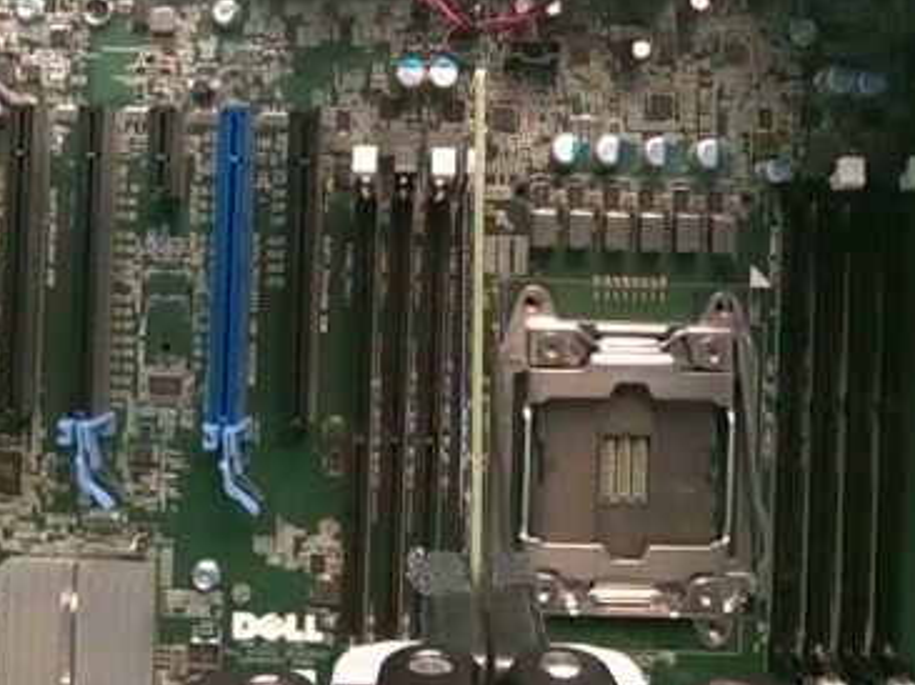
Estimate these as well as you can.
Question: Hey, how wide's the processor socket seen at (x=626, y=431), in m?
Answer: 0.075 metres

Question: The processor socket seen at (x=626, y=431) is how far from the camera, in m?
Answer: 0.287 metres

